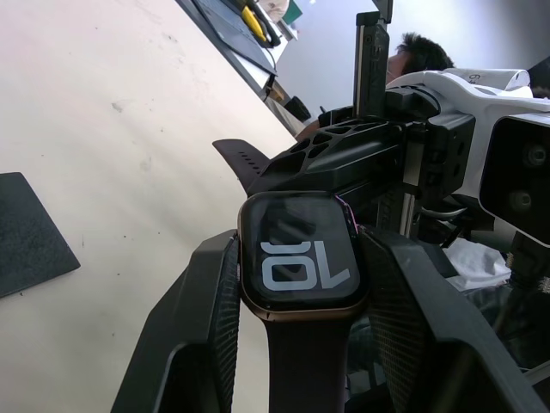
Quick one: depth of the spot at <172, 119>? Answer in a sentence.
The depth at the spot at <172, 119> is 31.8 centimeters.
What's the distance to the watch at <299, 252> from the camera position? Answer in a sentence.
The photo places the watch at <299, 252> at a depth of 9.0 centimeters.
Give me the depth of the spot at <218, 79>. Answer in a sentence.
Looking through the camera, the spot at <218, 79> is about 46.1 centimeters away.
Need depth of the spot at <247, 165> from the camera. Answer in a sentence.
Seen from the camera, the spot at <247, 165> lies at a depth of 14.2 centimeters.
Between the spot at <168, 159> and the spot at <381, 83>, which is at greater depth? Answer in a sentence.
For the spot at <168, 159> versus the spot at <381, 83>, the deeper object is the spot at <168, 159>.
